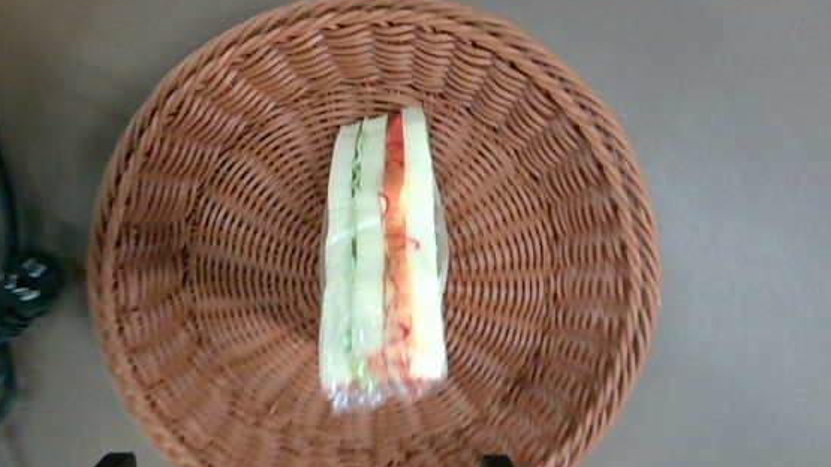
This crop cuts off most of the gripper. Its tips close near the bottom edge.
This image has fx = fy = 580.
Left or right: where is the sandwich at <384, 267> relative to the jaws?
right

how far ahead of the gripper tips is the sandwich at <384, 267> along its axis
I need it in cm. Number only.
9.3

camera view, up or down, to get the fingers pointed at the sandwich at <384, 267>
up

